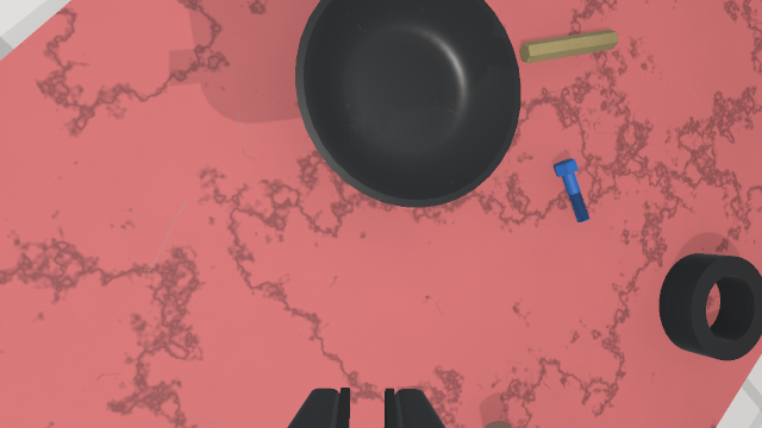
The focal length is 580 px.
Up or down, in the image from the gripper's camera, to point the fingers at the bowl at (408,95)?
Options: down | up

up

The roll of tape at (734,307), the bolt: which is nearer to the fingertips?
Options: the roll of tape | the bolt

the bolt

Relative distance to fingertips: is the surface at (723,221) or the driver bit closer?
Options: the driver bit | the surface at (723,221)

the driver bit

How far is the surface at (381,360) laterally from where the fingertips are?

Right 0.5 centimetres.

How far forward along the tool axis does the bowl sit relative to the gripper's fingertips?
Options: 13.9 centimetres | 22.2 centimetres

13.9 centimetres

